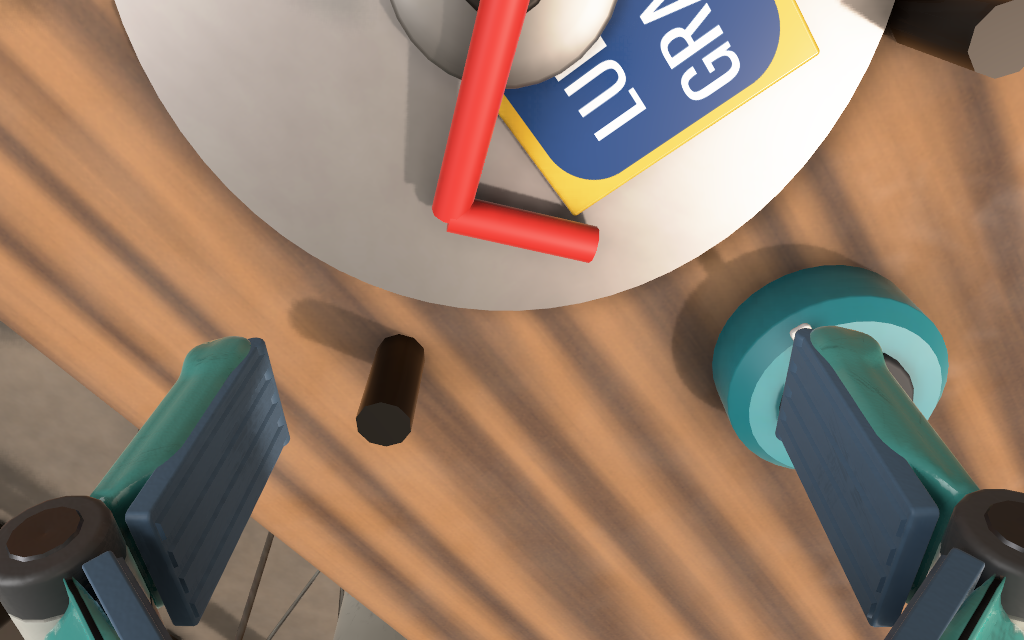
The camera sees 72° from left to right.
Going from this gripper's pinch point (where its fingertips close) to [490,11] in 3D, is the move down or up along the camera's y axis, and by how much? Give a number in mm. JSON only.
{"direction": "up", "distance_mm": 101}

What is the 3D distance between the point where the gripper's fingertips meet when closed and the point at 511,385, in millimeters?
195

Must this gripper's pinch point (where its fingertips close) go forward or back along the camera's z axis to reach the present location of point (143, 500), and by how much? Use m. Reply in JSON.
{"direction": "back", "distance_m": 0.039}

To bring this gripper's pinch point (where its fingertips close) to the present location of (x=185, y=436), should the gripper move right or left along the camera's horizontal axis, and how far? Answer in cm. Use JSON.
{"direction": "left", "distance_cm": 5.2}

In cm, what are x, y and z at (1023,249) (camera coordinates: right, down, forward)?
(21.2, -2.9, 29.4)

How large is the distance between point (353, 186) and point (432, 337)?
0.080m

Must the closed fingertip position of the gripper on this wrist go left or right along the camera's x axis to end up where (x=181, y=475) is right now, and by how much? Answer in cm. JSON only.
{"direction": "left", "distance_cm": 5.1}

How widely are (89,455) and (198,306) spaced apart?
129.5 cm

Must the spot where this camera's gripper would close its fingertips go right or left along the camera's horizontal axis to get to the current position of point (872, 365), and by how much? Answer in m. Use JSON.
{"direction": "right", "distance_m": 0.056}

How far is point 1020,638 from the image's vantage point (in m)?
0.083

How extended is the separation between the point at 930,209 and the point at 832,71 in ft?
0.264

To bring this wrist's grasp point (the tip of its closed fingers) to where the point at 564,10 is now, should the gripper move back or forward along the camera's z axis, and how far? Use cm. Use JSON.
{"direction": "forward", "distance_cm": 8.7}

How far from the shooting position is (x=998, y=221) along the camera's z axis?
28.7cm

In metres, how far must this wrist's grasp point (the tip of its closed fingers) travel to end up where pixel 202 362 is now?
0.058

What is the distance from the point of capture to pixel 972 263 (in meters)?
0.297

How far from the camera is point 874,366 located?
11.6 centimetres

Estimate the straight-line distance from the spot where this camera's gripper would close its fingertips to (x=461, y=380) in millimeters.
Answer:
195

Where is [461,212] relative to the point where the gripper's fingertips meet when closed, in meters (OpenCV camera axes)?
(-0.021, -0.050, 0.116)

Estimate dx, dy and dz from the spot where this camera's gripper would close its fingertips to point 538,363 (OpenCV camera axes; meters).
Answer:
(0.009, 0.008, 0.188)

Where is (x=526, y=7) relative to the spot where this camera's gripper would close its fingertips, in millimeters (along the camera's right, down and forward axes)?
(1, -104, 72)
